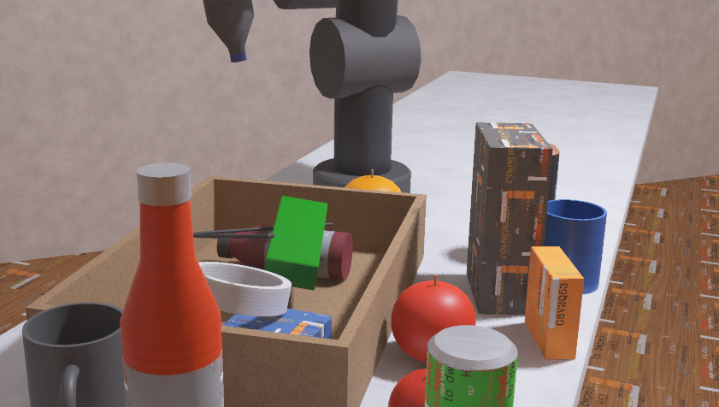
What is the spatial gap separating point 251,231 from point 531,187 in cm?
30.1

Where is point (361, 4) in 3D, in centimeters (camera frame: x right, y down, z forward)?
(0.2, -25.3, 112.0)

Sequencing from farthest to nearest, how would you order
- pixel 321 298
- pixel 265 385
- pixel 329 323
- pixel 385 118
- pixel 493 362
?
pixel 385 118, pixel 321 298, pixel 329 323, pixel 265 385, pixel 493 362

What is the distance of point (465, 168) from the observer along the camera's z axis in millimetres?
1373

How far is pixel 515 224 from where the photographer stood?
2.750 feet

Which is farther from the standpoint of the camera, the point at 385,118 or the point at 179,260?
the point at 385,118

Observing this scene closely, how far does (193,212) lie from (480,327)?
1.693ft

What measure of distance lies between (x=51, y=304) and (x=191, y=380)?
241 mm

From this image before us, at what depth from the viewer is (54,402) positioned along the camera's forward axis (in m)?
0.598

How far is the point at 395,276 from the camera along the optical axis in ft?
2.691

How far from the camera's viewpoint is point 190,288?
0.512 meters

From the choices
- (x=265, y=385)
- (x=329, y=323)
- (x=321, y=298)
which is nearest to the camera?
(x=265, y=385)

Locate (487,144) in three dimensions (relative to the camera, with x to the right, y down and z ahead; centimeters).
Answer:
(12.1, -5.6, 82.7)

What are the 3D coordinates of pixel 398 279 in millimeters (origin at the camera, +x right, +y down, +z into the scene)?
(38, 73, 842)

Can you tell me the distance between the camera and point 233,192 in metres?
1.029

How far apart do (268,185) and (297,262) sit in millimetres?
212

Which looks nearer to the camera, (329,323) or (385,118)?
(329,323)

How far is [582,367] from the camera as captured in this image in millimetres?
772

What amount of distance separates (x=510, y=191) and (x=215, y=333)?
389 mm

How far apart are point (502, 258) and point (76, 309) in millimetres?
402

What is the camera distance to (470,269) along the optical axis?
93.0cm

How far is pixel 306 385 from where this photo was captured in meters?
0.653
